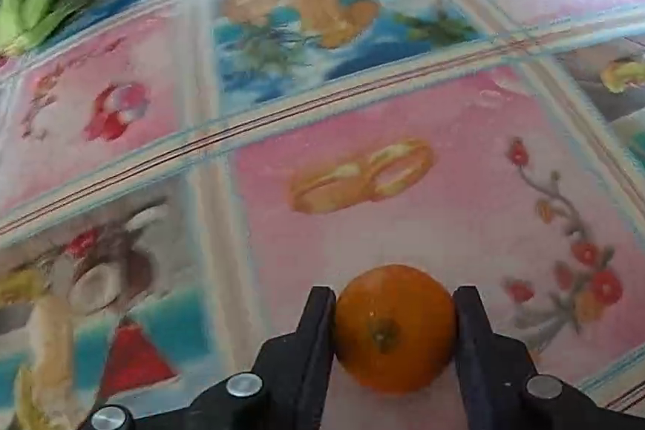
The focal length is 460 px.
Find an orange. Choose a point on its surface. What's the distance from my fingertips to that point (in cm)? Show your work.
Where the fingertips would meet: pixel (390, 306), depth ≈ 13.1 cm
Orange: pixel (393, 329), depth ≈ 9.7 cm
Ahead = object depth - fingertip depth = 9.7 - 13.1 = -3.4 cm
Right of the fingertips ≈ 0.1 cm
Down from the fingertips ≈ -0.4 cm
Distance = √(ahead² + right² + down²) = √((-3.4)² + 0.1² + (-0.4)²) = 3.4 cm
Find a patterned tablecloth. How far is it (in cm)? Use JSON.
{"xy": [321, 112], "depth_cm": 18.2}
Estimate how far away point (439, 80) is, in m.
0.189
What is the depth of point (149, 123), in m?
0.188
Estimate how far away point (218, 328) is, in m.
0.133
